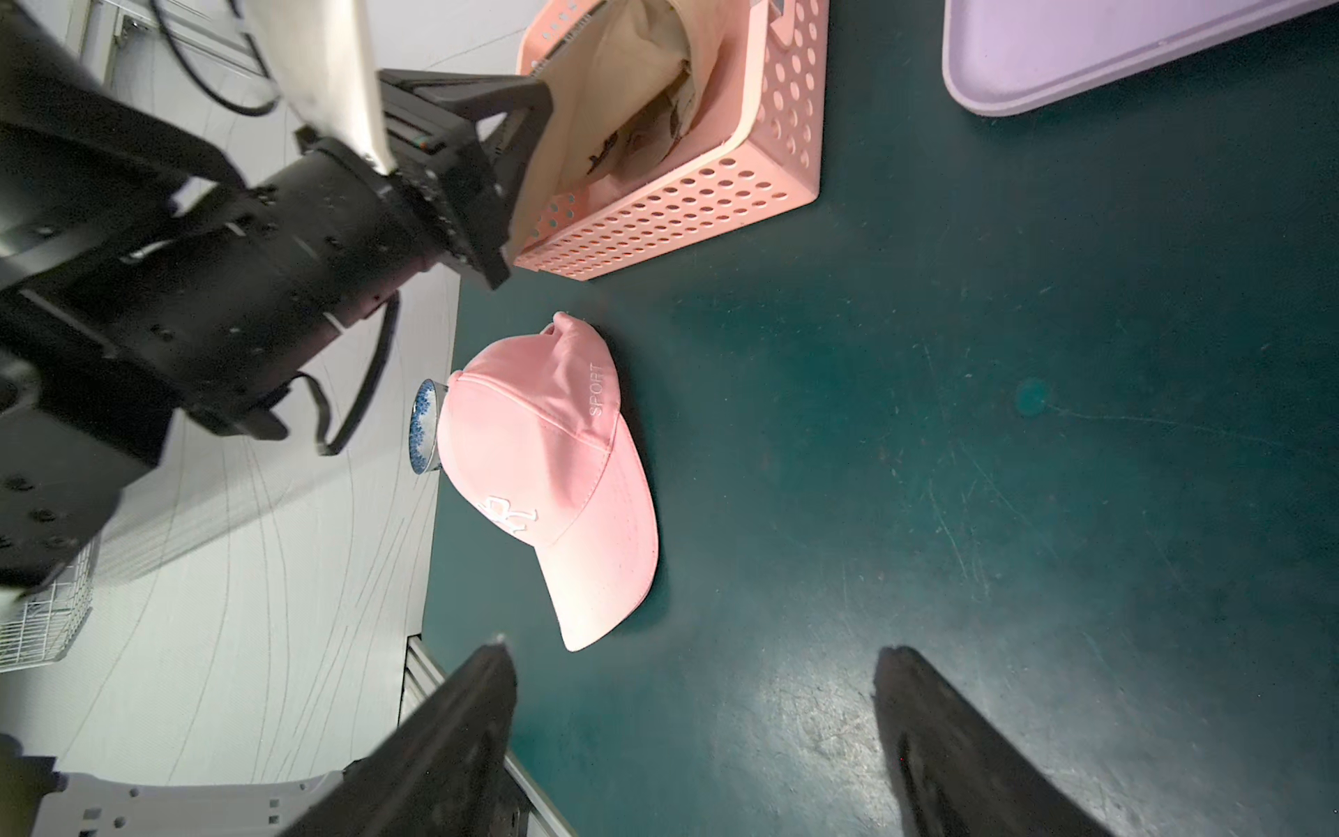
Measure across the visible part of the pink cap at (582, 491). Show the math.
Real size ≈ 21.3 cm
Edges: (484, 349), (649, 587)
Size in the image = √((649 − 484)² + (587 − 349)²) = 290 px
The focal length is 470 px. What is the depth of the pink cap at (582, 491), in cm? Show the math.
Depth = focal length × real size ÷ size in the image = 470 × 21.3 ÷ 290 = 34.5 cm
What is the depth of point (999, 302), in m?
0.216
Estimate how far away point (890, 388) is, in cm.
24.6
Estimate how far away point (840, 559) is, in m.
0.253
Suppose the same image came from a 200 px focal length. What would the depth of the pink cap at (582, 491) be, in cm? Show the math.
Depth = focal length × real size ÷ size in the image = 200 × 21.3 ÷ 290 = 14.7 cm
